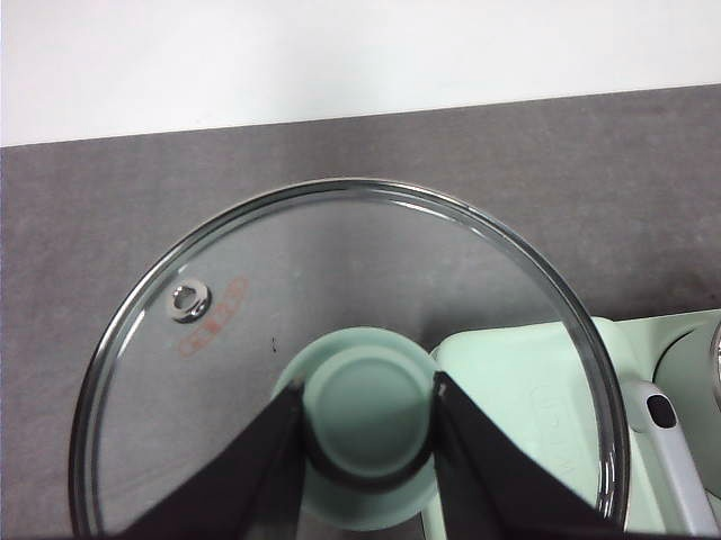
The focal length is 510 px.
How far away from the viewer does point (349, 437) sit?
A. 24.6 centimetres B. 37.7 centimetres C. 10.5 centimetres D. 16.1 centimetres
C
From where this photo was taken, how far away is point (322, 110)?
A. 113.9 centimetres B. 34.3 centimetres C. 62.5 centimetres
C
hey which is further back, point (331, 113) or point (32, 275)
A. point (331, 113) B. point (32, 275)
A
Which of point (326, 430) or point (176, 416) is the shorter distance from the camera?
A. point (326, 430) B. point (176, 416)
A
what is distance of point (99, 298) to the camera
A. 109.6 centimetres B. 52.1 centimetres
B
